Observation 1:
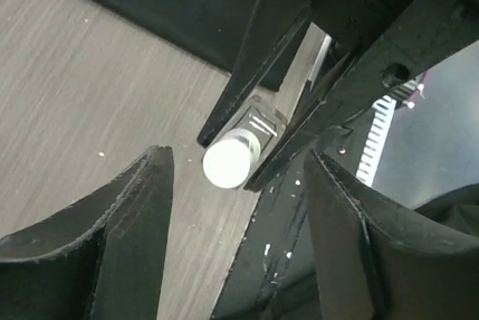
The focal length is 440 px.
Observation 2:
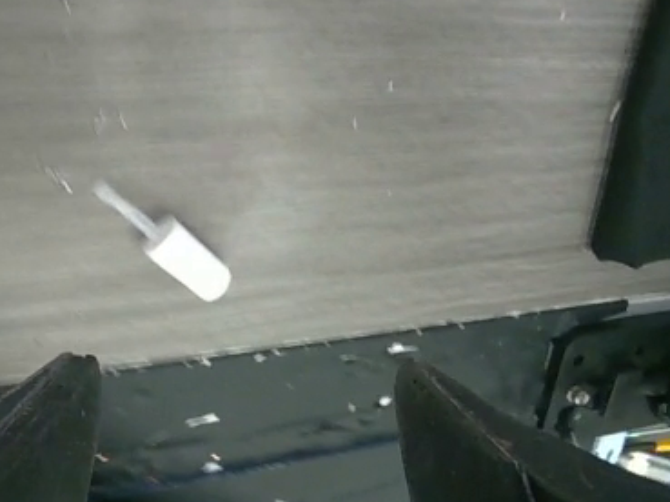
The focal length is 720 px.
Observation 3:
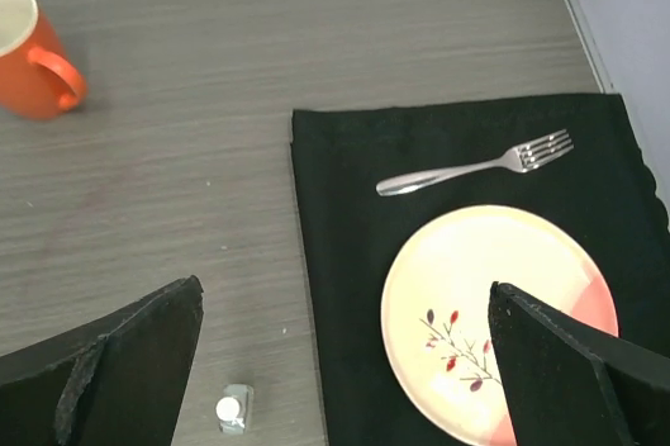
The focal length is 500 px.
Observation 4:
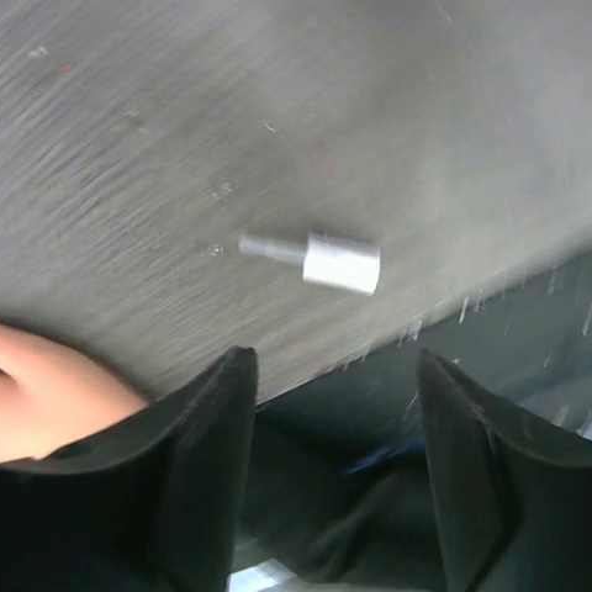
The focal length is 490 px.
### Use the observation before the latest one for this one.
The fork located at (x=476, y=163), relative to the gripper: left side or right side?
Looks like right.

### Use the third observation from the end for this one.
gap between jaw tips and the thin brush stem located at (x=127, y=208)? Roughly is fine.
I estimate 121 millimetres.

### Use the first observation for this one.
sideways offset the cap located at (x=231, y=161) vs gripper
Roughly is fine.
It comes to 2 millimetres left.

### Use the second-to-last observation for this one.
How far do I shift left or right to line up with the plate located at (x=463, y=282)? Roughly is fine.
Probably 101 millimetres right.

